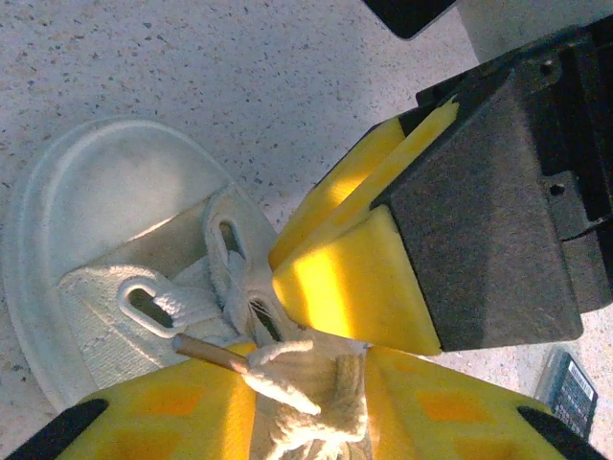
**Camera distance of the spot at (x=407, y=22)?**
approximately 0.120 m

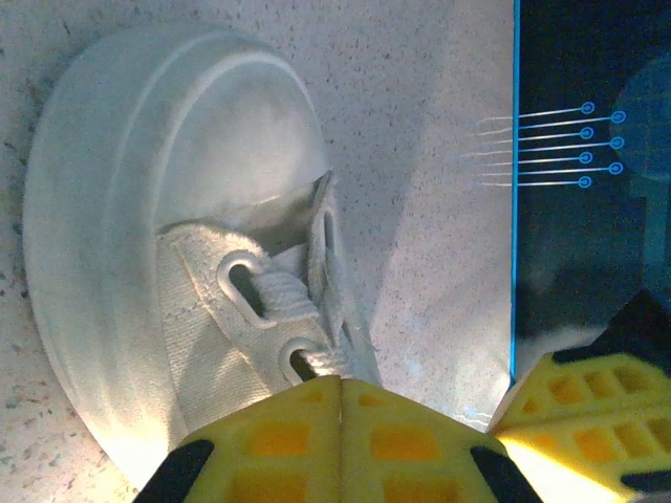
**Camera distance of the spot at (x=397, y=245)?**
approximately 0.299 m

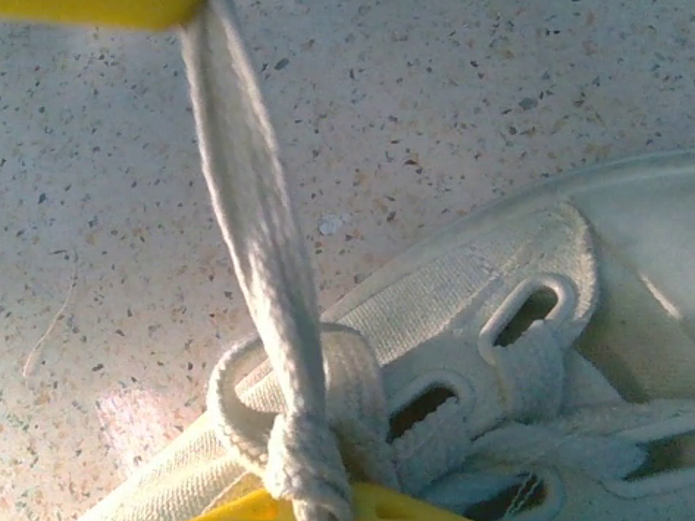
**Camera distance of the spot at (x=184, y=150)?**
approximately 0.209 m

